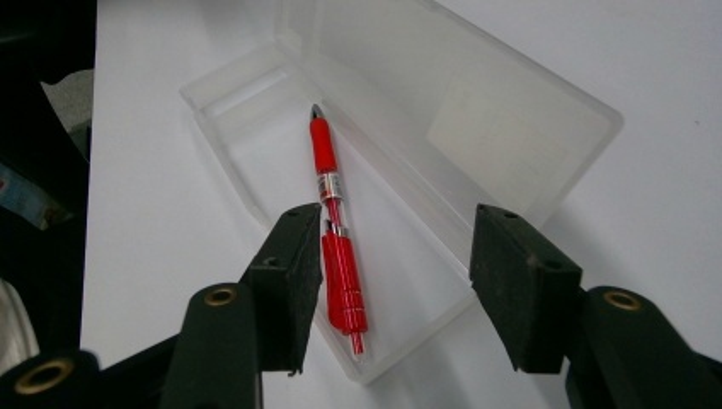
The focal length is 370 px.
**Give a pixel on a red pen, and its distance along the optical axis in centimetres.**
x=336, y=230, 17.6 cm

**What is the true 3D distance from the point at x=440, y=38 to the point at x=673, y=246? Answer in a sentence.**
I'd say 13.4 cm.

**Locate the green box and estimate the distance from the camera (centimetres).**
I can't answer that: there isn't a green box in the photo.

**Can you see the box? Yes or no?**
Yes.

